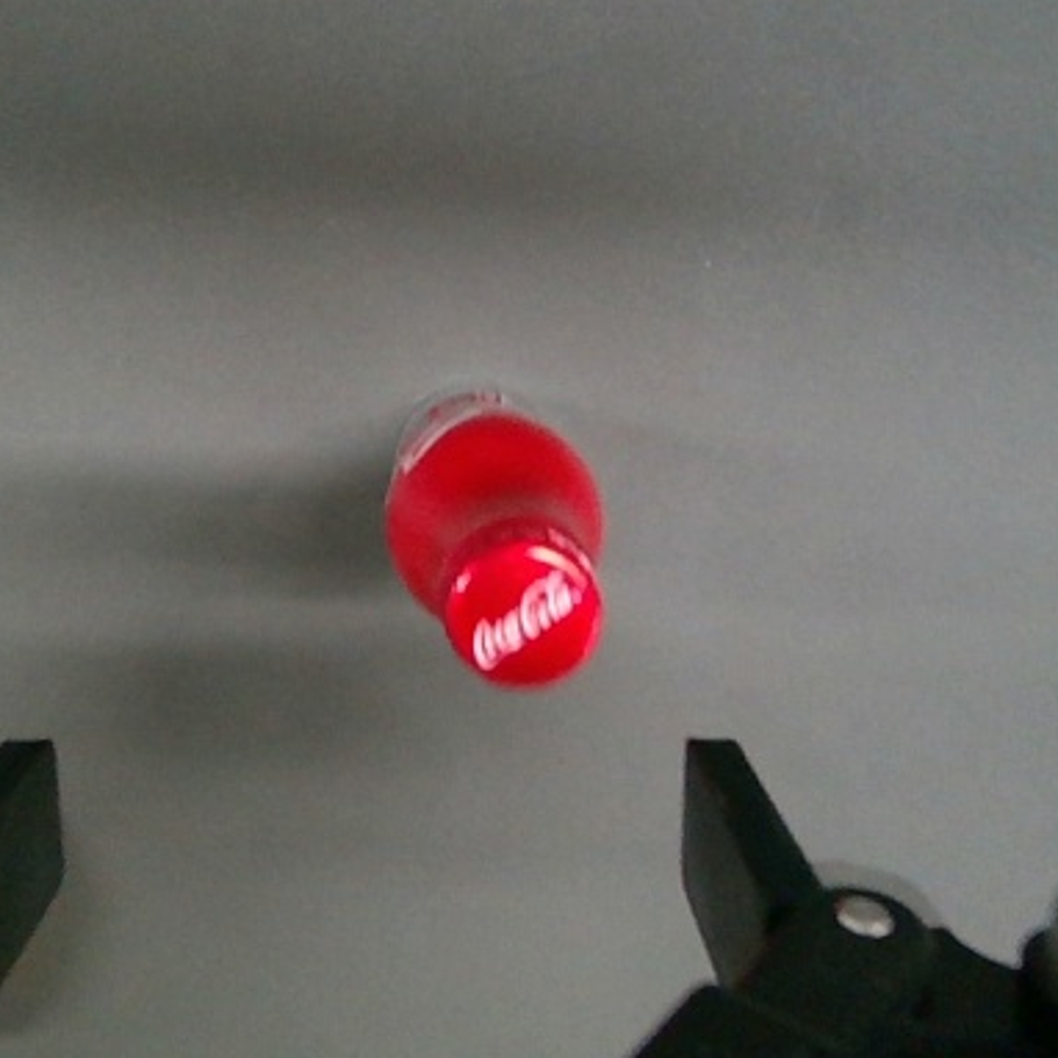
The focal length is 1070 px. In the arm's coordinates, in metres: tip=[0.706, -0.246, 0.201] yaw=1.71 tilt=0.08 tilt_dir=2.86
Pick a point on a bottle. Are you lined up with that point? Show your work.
Bottle: pixel (497, 510)
Spot straight below the gripper: (380, 519)
Gap right in the picture ≈ 0.025 m
Gap up in the picture ≈ 0.029 m
Picture right, in the arm's axes = (cos(yaw), sin(yaw)) = (cos(1.71), sin(1.71)) = (-0.139, 0.990)
Picture up, in the arm's axes = (-sin(yaw), cos(yaw)) = (-0.990, -0.139)
Move = gap right × picture right + gap up × picture up = 0.025 × (-0.139, 0.990) + 0.029 × (-0.990, -0.139) = (-0.032, 0.021) m
Goal = tip + move = (0.706, -0.246) + (-0.032, 0.021) = (0.674, -0.225) m
Length of the move = √((-0.032)² + 0.021²) = 0.038 m
Lined up (within 0.02 m)? 0.038 ≥ 0.02, so no
